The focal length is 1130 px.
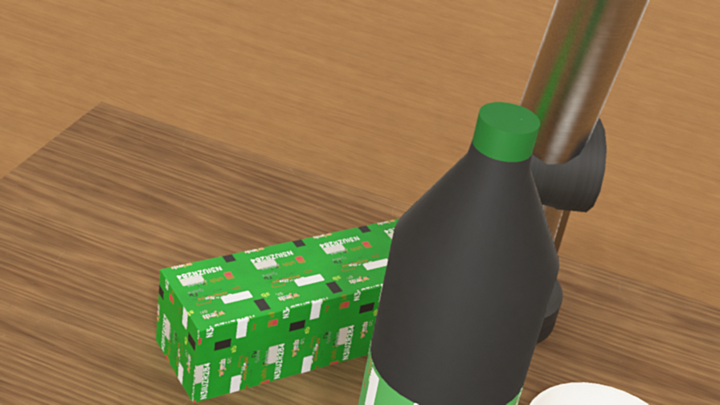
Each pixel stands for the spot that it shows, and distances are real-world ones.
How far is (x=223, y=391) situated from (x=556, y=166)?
0.28 m

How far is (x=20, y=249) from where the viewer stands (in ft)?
2.95

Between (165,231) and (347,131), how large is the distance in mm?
1956

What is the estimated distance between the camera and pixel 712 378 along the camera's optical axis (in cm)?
89.4

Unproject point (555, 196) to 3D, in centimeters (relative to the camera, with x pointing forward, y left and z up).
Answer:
(81.8, -14.2, 0.4)

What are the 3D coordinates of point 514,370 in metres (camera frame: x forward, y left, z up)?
(0.591, -0.081, -0.088)

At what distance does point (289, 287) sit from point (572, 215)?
1994 millimetres

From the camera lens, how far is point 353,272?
32.52 inches

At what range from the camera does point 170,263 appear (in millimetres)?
912

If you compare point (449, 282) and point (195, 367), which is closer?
point (449, 282)

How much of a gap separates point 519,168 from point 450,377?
116 millimetres

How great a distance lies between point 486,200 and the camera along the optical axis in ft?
1.79

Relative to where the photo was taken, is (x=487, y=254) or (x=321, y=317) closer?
(x=487, y=254)

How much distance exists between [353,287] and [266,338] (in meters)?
0.07

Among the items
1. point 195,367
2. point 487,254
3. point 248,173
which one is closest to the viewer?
point 487,254

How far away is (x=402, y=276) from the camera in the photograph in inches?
22.47

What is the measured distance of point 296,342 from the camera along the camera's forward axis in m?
0.81

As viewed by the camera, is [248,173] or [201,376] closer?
[201,376]

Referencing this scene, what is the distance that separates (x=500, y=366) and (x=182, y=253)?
41.0 centimetres

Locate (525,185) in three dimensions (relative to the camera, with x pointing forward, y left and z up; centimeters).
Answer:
(55.2, -8.1, 0.8)

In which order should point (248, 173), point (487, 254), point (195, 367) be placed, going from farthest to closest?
point (248, 173) > point (195, 367) > point (487, 254)

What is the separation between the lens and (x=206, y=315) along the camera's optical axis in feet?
2.50

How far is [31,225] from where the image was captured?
3.041 feet
